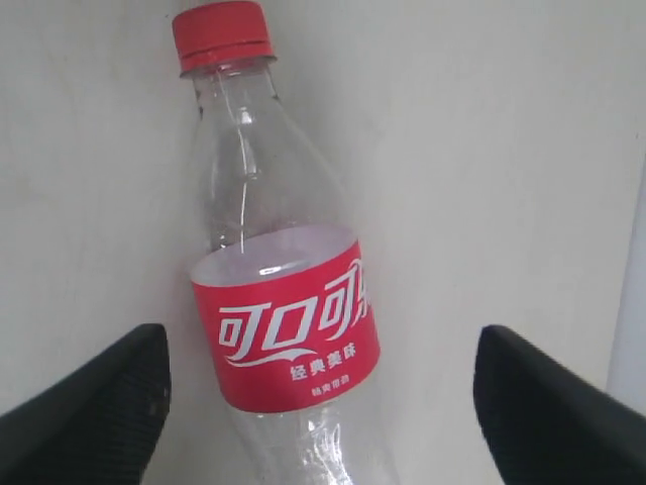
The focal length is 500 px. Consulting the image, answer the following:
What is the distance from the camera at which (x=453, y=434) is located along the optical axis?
27.9 centimetres

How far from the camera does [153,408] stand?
109 millimetres

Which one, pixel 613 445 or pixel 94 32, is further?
pixel 94 32

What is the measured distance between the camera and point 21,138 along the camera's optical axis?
6.60 inches

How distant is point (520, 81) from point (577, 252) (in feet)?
0.379

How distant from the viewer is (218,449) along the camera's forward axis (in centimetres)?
21.2

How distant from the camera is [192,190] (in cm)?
19.5

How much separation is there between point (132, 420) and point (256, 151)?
0.095 m

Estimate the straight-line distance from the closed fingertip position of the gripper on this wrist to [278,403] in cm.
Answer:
5.1

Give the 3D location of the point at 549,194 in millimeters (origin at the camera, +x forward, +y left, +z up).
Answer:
(296, -135, 17)

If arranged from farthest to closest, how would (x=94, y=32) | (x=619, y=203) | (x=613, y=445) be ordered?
(x=619, y=203)
(x=94, y=32)
(x=613, y=445)

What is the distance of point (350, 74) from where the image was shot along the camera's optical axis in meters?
0.225

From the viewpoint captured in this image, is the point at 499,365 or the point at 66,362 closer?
the point at 499,365

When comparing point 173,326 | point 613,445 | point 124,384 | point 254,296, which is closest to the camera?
point 613,445

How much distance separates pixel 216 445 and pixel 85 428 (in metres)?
0.145

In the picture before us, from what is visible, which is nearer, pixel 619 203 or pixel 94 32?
pixel 94 32

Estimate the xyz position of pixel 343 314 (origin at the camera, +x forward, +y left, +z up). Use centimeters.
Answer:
(16.3, -0.7, -3.0)

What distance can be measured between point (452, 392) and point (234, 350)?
161mm

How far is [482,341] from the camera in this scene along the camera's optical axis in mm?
116

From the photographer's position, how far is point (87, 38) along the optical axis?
174mm

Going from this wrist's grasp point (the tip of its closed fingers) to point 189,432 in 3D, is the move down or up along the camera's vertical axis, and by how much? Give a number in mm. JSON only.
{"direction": "down", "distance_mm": 52}

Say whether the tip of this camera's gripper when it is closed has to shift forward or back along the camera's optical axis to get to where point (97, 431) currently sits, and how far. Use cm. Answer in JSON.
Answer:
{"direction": "back", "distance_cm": 3.6}

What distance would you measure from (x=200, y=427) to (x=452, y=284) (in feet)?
0.474

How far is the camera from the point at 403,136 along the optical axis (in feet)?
0.796

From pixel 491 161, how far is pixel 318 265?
0.155 meters

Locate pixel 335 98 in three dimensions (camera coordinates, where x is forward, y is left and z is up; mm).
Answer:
(223, -7, 55)

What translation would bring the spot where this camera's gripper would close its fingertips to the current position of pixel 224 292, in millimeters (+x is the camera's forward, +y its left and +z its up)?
(37, 32, 12)
